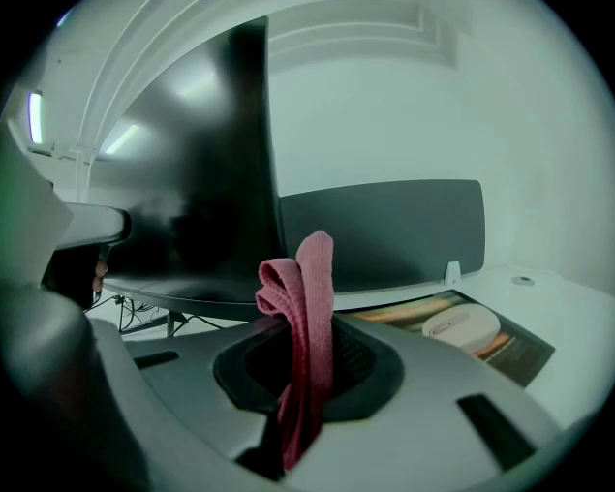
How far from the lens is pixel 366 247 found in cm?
29.2

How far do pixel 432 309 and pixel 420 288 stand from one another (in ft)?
0.31

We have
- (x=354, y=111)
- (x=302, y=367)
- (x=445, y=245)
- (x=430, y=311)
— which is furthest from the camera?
(x=354, y=111)

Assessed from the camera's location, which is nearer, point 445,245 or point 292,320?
point 292,320

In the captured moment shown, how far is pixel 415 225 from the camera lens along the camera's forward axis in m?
0.27

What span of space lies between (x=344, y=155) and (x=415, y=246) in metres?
0.29

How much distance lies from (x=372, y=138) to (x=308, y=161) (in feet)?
0.62

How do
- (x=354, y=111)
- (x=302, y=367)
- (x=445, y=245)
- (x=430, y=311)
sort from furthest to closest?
(x=354, y=111)
(x=445, y=245)
(x=430, y=311)
(x=302, y=367)

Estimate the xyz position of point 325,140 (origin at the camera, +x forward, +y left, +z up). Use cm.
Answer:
(34.7, -4.9, 28.7)

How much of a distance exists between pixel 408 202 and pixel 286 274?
12.08 inches

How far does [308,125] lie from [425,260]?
46.3 centimetres

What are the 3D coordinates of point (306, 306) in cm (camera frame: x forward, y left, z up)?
(8.0, 0.1, -3.5)

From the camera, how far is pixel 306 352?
0.249 feet

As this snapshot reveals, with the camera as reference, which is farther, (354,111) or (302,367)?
(354,111)

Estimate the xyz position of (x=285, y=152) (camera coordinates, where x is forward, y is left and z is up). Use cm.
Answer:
(37.1, 6.4, 26.4)

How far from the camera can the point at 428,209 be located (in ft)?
0.85

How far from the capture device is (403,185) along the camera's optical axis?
26.4 cm

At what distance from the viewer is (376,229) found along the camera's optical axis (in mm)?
286

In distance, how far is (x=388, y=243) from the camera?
0.28 metres

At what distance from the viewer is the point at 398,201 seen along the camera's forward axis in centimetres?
27.1

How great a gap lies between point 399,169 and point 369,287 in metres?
0.32

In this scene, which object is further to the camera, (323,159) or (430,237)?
(323,159)

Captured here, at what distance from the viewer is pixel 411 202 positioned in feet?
0.87
